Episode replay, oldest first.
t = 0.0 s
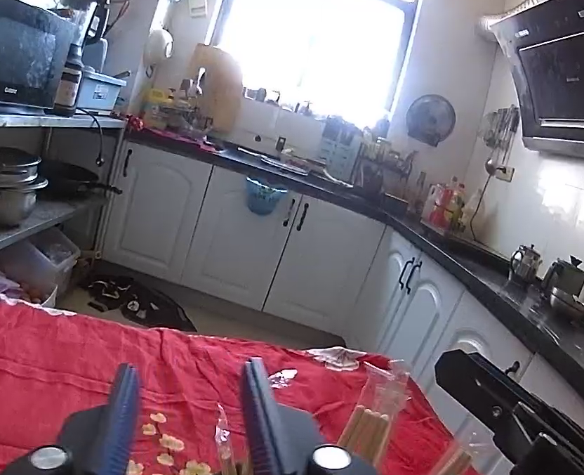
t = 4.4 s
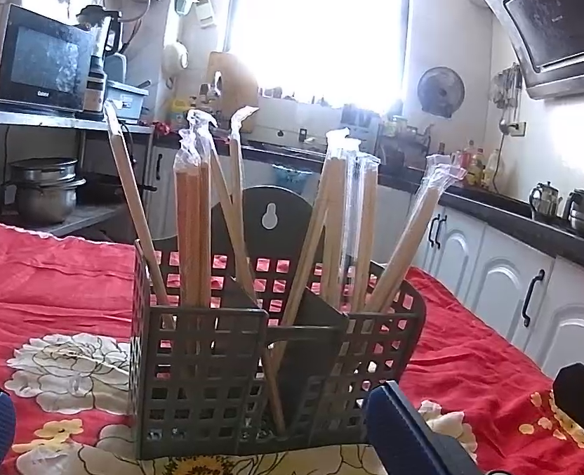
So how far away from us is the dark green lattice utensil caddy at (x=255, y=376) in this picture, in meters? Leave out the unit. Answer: 0.23
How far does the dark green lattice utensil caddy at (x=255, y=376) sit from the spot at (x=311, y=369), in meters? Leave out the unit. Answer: 0.03
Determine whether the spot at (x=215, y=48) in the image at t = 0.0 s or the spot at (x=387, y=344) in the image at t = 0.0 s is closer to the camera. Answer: spot at (x=387, y=344) in the image at t = 0.0 s
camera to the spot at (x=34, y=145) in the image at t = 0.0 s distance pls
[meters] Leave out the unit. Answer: 1.66
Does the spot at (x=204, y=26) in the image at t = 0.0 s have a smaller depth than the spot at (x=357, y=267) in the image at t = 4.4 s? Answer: no
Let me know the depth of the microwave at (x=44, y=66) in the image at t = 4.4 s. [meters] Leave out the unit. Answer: 0.97
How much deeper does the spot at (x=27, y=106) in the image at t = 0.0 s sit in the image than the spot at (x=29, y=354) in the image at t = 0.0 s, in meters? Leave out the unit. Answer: 0.51
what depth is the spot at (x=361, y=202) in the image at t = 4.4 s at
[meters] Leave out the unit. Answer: 0.33
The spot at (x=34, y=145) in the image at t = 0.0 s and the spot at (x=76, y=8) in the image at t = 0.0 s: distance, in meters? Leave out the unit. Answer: 0.78
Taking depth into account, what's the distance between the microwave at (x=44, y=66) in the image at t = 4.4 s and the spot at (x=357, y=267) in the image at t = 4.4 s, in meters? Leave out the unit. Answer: 1.07
